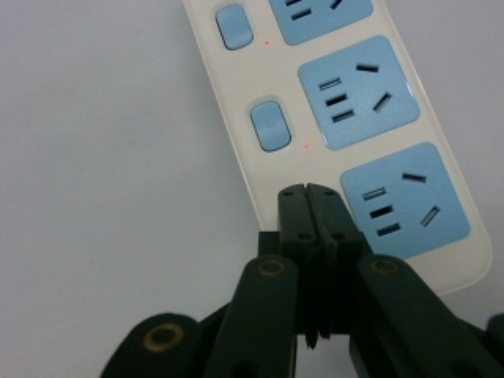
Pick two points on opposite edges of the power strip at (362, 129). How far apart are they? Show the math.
Actual span ≈ 6.9 cm
Opposite edges: (243, 171), (431, 106)
Span in pixels = sqrt((431 - 243)^2 + (171 - 106)^2) = 199 px
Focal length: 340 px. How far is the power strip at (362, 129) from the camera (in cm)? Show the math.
Distance = focal length * actual span / span in pixels = 340 * 6.9 / 199 = 11.8 cm
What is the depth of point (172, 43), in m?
0.166
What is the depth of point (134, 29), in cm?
17.0
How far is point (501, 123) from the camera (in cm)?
14.3
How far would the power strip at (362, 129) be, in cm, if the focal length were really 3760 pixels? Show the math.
Distance = focal length * actual span / span in pixels = 3760 * 6.9 / 199 = 130.4 cm
